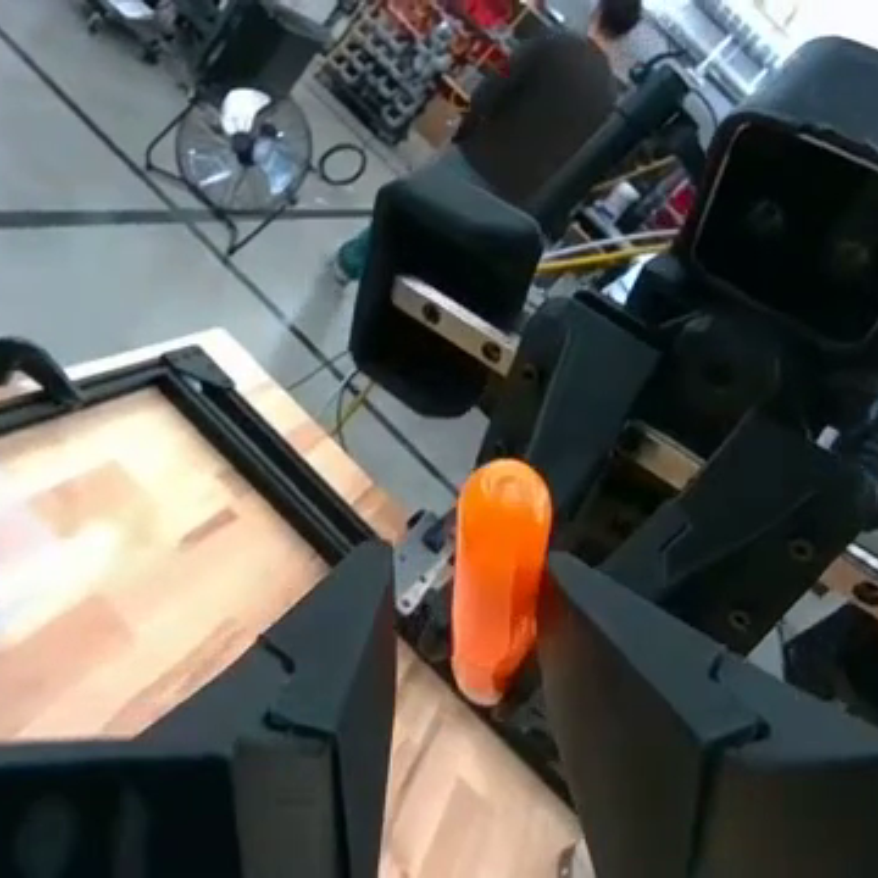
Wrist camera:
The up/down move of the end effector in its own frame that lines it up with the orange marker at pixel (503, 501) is 1.4 cm up.
